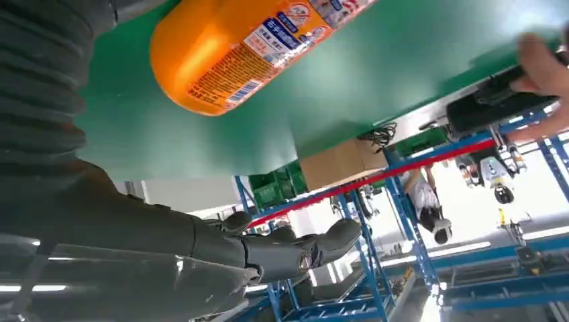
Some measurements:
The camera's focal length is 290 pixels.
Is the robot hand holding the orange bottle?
No, the robot hand isn't holding it.
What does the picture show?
A dark robotic hand is beside a green surface with an orange bottle on it, in a workspace with blue metal frames and other equipment in the background.
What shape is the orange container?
It is roughly cylindrical with rounded edges at its base.
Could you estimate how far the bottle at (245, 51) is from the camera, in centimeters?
19.4
